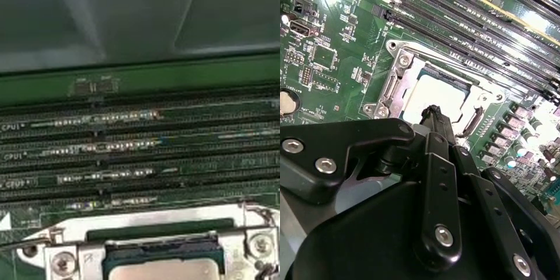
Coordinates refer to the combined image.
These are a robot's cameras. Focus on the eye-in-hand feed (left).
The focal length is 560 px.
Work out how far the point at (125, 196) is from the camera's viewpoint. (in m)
approx. 0.201 metres
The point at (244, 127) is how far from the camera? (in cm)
approx. 20.0 centimetres
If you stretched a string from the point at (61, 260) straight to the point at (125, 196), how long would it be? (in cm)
approx. 3.2 centimetres
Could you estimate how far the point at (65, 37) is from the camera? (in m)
approx. 0.154 metres
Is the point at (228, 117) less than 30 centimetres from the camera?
yes
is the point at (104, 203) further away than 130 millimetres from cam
yes
